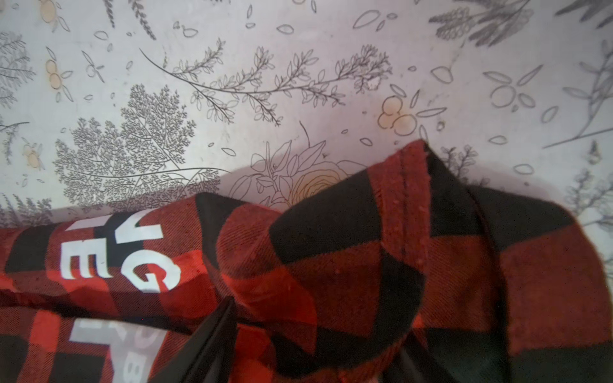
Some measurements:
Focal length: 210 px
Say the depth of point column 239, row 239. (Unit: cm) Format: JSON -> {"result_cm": 9.1}
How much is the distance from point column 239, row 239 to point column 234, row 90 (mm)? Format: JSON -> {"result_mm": 71}
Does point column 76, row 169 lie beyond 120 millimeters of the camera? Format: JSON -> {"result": true}
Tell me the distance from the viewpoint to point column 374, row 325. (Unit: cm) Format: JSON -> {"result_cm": 7.0}
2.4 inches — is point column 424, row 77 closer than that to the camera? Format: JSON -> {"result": false}
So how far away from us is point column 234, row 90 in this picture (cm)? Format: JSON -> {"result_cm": 11.2}
